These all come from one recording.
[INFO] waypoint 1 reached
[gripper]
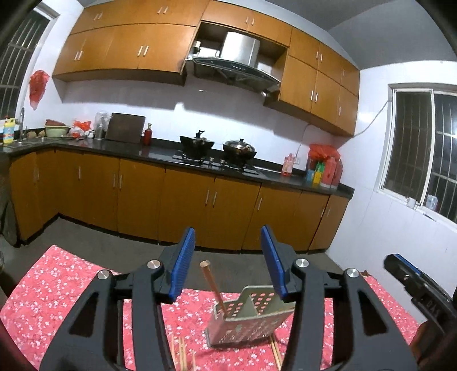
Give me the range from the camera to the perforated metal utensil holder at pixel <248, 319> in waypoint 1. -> Its depth is about 0.20 m.
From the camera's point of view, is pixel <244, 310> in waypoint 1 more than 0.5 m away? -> No
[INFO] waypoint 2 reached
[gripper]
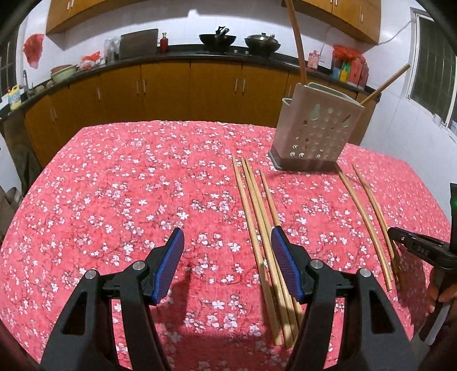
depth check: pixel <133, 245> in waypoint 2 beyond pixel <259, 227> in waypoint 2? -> No
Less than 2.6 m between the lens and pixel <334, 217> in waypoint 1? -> Yes
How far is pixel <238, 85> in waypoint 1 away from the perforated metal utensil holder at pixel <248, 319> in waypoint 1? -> Estimated: 1.89 m.
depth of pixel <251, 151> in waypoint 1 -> 1.54 m from the camera.
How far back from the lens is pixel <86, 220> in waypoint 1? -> 1.21 m or so.
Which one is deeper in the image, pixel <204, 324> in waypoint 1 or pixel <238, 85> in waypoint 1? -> That would be pixel <238, 85> in waypoint 1.
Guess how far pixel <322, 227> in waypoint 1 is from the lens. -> 1.69 m from the camera.
